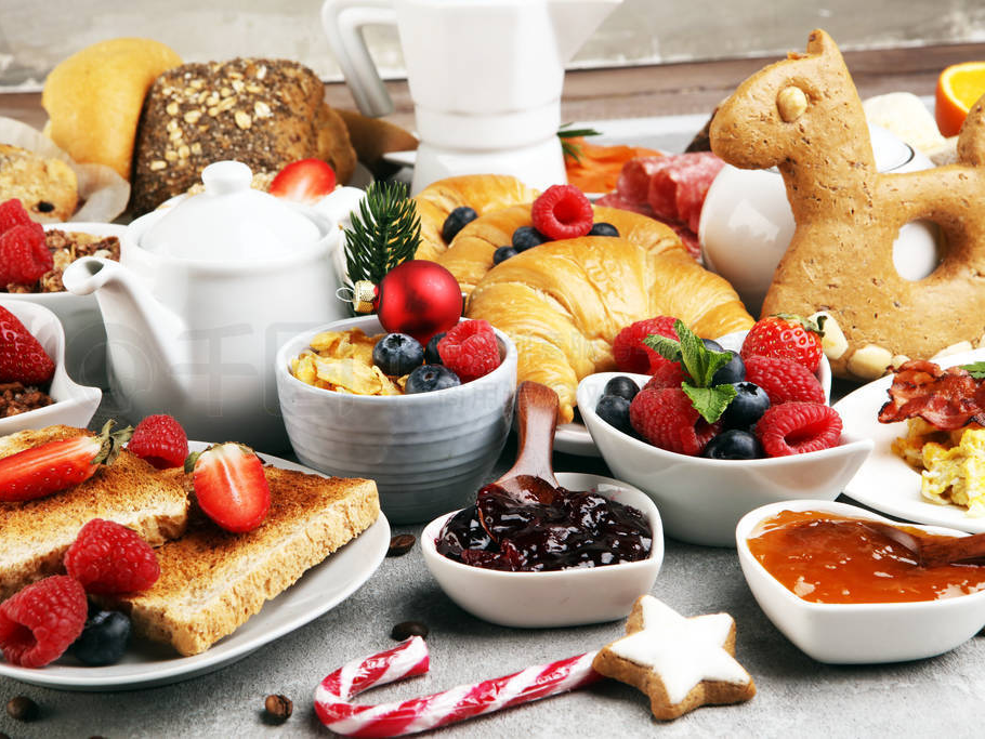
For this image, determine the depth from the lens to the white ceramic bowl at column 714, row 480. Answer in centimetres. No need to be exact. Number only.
75

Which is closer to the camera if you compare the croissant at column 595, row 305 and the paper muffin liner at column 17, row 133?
croissant

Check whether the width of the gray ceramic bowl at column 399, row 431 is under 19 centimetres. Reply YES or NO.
YES.

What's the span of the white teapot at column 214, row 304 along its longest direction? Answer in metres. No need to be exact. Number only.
0.15

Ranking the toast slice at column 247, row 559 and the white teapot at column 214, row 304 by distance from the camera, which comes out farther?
white teapot

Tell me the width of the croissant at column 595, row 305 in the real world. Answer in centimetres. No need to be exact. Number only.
10

